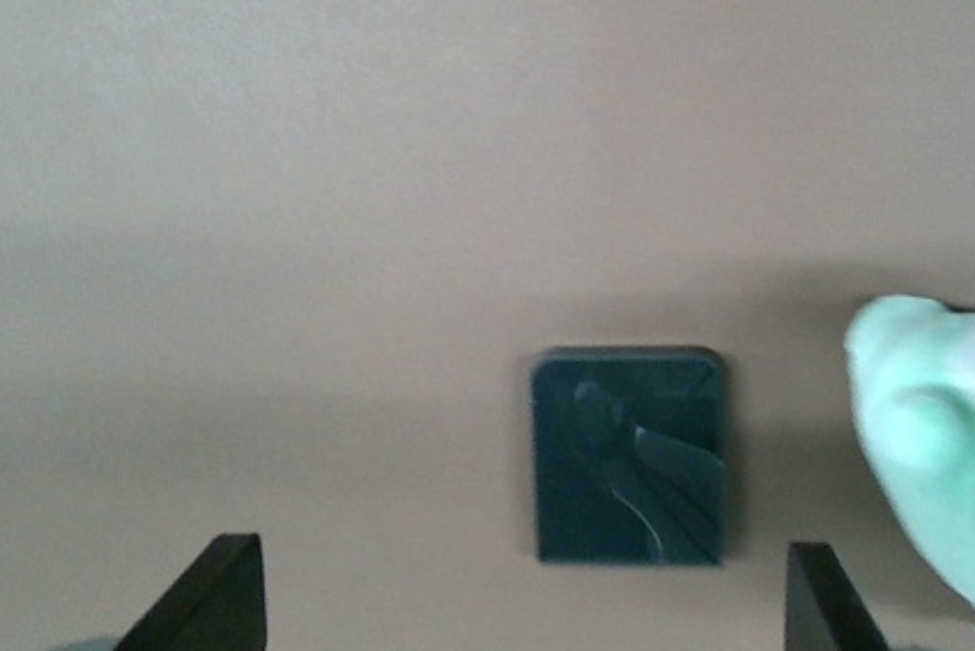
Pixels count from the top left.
The phone at (633, 456): how wide? Reply in plain English. Width-wise, the phone at (633, 456) comes in at 7.5cm.
What is the depth value of the phone at (633, 456)? Reply in plain English. Seen from the camera, the phone at (633, 456) lies at a depth of 34.3cm.
